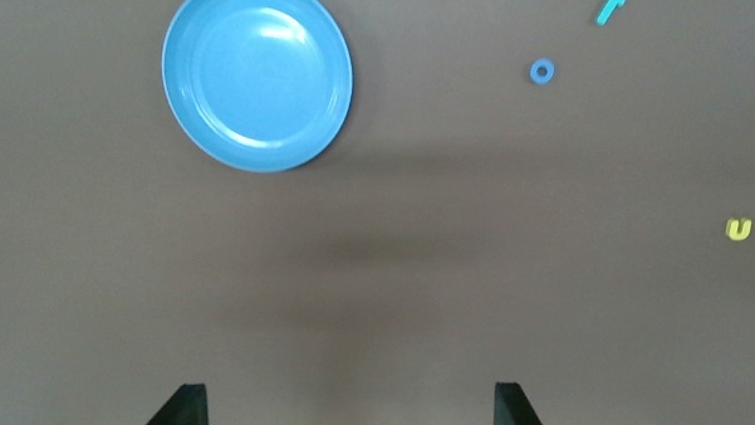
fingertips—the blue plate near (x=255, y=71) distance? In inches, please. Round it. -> 17 in
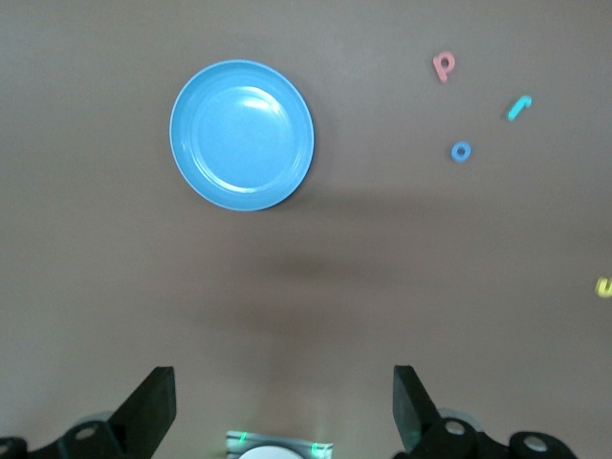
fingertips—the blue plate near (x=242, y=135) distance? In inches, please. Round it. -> 16 in
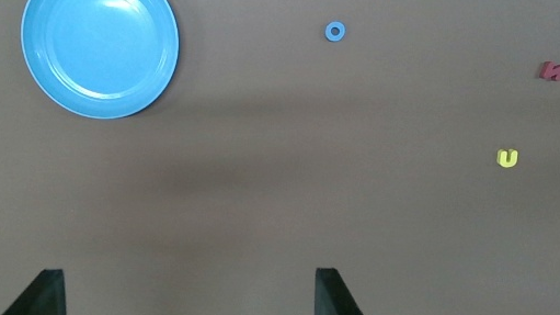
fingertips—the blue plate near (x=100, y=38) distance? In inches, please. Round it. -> 17 in
